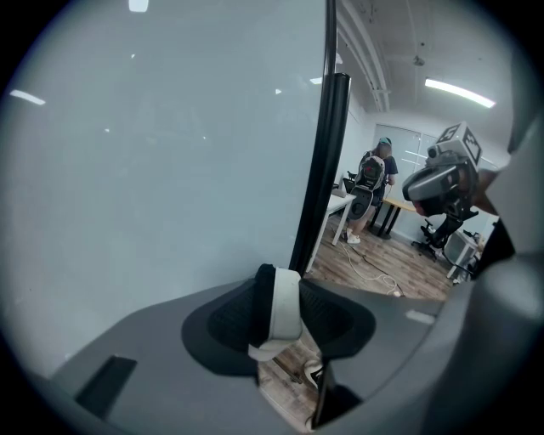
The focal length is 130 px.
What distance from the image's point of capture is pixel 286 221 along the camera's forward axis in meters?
0.132

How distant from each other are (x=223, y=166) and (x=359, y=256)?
78.73 inches

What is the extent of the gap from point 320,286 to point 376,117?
4.019 meters

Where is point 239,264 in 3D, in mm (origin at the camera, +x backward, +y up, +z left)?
(-109, -42, 31)

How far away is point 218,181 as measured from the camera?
6.9 cm

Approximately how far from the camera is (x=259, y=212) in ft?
0.331

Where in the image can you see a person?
(389, 166)

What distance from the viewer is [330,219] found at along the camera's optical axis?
8.156 ft

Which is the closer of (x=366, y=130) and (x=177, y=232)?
(x=177, y=232)

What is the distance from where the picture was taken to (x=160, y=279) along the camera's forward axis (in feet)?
0.202

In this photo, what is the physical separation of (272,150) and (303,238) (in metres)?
0.122

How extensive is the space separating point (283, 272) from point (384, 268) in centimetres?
201.9

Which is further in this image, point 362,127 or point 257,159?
point 362,127

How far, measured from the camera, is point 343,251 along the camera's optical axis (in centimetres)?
161.1

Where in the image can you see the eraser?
(287, 319)

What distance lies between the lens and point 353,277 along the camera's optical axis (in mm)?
1214

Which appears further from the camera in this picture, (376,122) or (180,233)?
(376,122)

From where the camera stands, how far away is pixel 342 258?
1480 millimetres

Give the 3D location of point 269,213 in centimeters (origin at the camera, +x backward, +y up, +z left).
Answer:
(-11.0, 0.3, 0.3)
